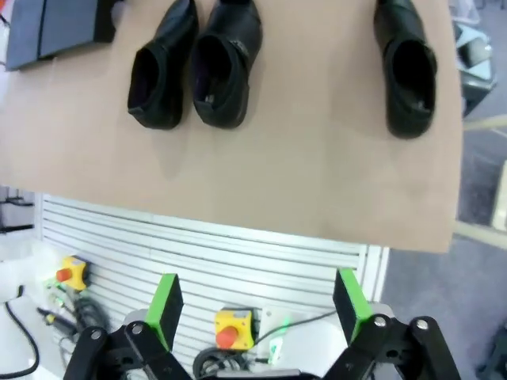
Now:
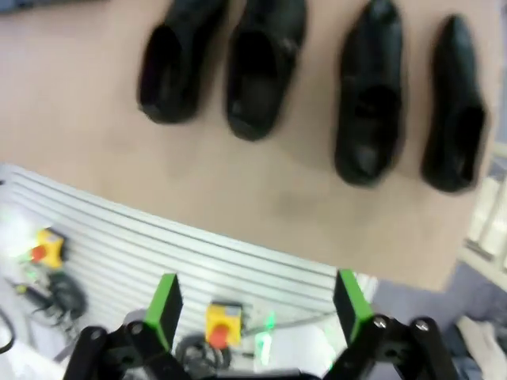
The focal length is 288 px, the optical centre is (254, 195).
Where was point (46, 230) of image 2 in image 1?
[71, 257]
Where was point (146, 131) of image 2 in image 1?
[144, 142]
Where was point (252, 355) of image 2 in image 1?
[266, 362]
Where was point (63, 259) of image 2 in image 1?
[87, 282]
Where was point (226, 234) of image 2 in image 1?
[218, 221]
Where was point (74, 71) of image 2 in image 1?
[87, 105]
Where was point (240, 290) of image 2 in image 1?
[250, 294]
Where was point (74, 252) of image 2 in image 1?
[97, 276]
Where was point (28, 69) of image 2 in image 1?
[50, 109]
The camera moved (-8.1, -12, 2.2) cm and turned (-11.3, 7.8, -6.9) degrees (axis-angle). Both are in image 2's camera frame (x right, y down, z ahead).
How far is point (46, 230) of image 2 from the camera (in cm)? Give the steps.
Same point in image 1: (71, 257)
Lens distortion: too large to triangulate
Depth by eye ~ 61.8 cm
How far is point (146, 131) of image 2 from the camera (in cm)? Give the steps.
Same point in image 1: (144, 142)
Lens distortion: too large to triangulate
Depth by eye ~ 41.8 cm
